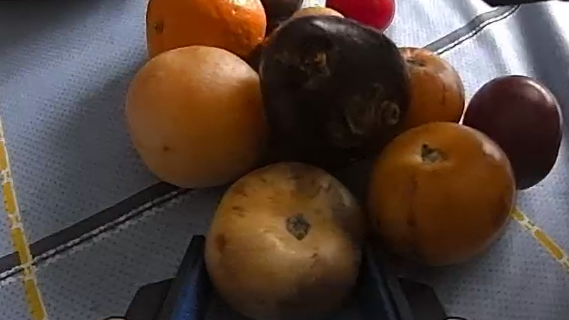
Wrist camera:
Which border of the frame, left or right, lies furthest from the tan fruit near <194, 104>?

right

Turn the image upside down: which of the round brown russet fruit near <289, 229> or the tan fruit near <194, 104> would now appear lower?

the tan fruit

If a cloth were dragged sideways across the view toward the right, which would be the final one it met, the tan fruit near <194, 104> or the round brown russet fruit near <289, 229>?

the round brown russet fruit

